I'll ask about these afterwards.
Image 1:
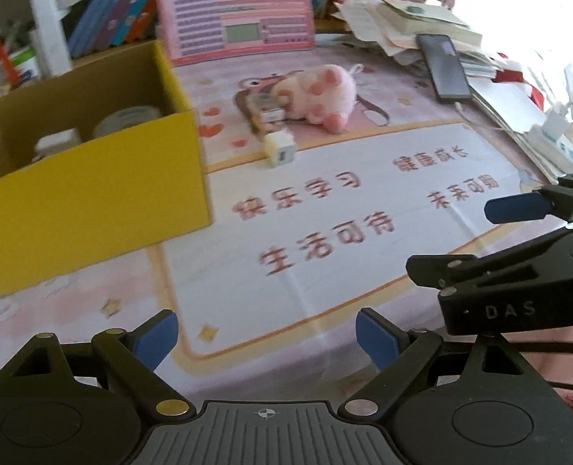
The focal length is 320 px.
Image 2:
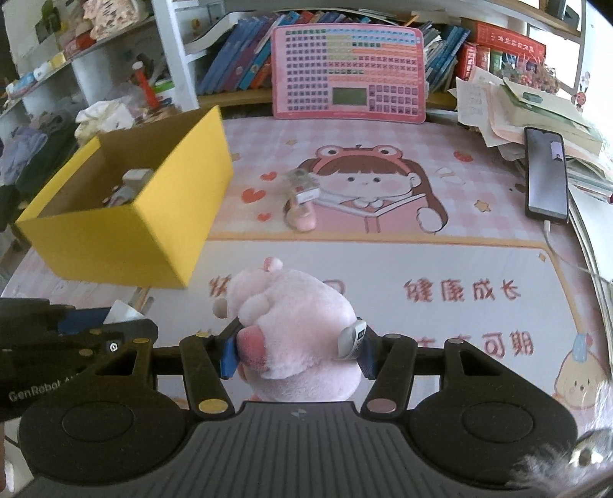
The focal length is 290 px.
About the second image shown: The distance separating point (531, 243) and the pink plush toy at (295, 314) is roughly 35.3 cm.
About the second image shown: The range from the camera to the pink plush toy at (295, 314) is 11.8 cm.
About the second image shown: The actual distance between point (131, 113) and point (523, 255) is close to 82.2 cm.
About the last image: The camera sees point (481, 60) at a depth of 46.3 cm.
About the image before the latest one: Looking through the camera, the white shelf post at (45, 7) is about 34.6 cm away.
